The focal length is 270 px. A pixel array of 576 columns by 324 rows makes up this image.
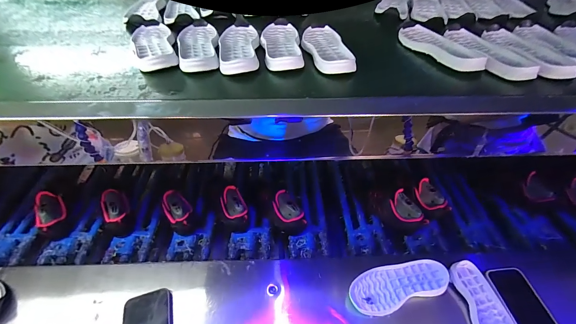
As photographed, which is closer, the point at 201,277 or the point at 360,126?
the point at 201,277

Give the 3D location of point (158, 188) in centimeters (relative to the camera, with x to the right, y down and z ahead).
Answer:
(-37.8, 7.8, 78.1)

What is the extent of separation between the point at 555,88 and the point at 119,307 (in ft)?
2.905

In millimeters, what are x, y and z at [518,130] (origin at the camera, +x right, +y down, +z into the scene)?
(859, -119, 997)

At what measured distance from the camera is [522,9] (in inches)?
28.21

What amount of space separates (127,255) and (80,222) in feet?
0.566

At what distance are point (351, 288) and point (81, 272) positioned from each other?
21.34 inches

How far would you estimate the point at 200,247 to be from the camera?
637mm

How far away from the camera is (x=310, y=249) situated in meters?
0.630

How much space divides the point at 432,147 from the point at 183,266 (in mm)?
975

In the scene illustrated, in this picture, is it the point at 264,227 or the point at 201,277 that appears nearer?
the point at 201,277

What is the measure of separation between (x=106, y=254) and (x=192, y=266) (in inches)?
8.88

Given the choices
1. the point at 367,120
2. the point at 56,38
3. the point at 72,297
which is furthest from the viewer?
the point at 367,120

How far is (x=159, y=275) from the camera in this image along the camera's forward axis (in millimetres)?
556

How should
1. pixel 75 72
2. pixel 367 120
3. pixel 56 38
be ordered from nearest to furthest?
pixel 75 72, pixel 56 38, pixel 367 120

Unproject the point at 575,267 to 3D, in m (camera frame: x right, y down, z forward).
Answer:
(0.683, 0.250, 0.634)

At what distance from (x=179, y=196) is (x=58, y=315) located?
11.61 inches

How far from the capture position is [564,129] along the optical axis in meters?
1.756

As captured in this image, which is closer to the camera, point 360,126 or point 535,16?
point 535,16

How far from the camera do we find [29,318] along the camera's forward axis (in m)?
0.505

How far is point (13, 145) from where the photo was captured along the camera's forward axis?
0.794 m

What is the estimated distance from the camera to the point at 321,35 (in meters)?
0.579

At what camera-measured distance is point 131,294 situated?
0.530 m
